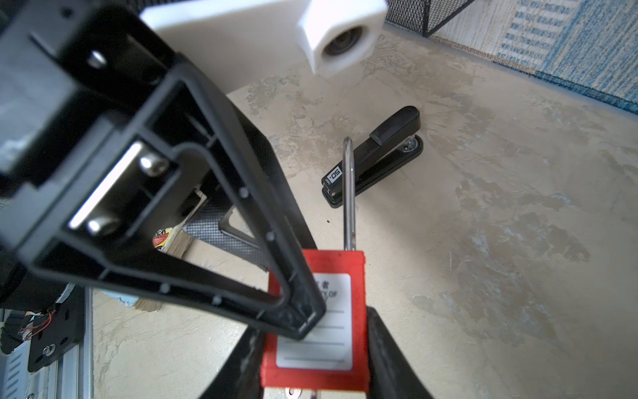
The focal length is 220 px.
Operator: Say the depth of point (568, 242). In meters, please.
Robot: 0.228 m
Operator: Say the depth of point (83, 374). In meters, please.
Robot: 0.286 m
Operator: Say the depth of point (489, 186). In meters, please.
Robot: 0.274 m
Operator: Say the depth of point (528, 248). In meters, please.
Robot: 0.233 m
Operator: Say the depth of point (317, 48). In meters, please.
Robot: 0.096 m
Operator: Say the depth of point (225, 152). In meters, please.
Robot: 0.063 m
